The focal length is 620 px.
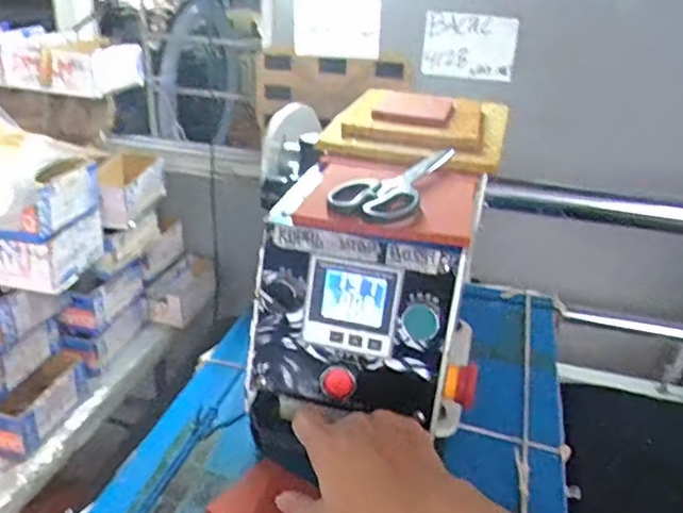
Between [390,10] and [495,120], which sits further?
[390,10]

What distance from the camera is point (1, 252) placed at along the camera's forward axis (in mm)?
863

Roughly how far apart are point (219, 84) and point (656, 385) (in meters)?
1.322

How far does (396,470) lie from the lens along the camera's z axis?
394mm

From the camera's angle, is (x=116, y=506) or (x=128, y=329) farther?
(x=128, y=329)

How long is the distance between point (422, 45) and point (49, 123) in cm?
73.1

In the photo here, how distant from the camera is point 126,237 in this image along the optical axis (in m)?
1.090

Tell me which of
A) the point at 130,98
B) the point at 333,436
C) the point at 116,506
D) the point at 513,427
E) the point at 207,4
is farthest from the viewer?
the point at 207,4

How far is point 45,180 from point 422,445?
678 mm

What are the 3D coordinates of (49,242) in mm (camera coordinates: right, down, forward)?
(-404, -20, 857)

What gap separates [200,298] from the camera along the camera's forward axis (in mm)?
1383

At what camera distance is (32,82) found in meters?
1.093

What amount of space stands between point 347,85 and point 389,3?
0.549 feet

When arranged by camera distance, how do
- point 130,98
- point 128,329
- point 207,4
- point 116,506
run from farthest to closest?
point 207,4 > point 130,98 > point 128,329 > point 116,506

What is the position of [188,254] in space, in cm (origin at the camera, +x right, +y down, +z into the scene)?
(-33.6, -0.4, 136.6)

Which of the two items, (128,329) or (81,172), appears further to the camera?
(128,329)

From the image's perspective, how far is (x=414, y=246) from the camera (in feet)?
1.490

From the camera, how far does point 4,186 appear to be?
802mm

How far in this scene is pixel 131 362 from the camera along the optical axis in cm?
118.8

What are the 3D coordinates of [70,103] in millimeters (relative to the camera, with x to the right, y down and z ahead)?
(-528, -298, 1211)

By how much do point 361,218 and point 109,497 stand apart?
1.123 ft

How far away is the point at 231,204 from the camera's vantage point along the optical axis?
1320 mm

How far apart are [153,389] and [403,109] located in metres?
0.960
